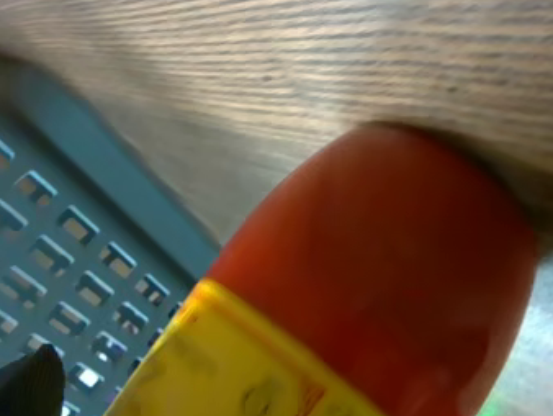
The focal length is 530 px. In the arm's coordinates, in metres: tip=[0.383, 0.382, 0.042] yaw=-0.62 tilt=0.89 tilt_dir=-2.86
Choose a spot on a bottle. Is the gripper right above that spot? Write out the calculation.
Bottle: pixel (357, 302)
Going straight down, the gripper lands at: (466, 178)
Error right in the image ≈ -0.001 m
Error up in the image ≈ 0.017 m (measured in the arm's xy plane; from this camera angle, the point appears below the landing spot)
Image right, in the arm's axes = (cos(yaw), sin(yaw)) = (cos(-0.62), sin(-0.62)) = (0.814, -0.581)
Image up, in the arm's axes = (-sin(yaw), cos(yaw)) = (0.581, 0.814)
Move = error right × image right + error up × image up = -0.001 × (0.814, -0.581) + 0.017 × (0.581, 0.814) = (0.009, 0.014) m
Goal = tip + move = (0.383, 0.382) + (0.009, 0.014) = (0.392, 0.396) m
Length of the move = √(0.009² + 0.014²) = 0.017 m
Lined up (within 0.02 m)? 0.017 < 0.02, so yes
